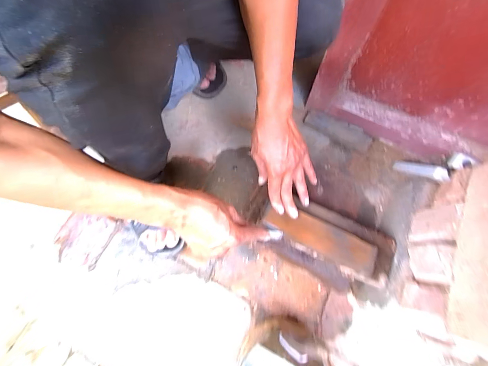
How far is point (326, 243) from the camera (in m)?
0.452
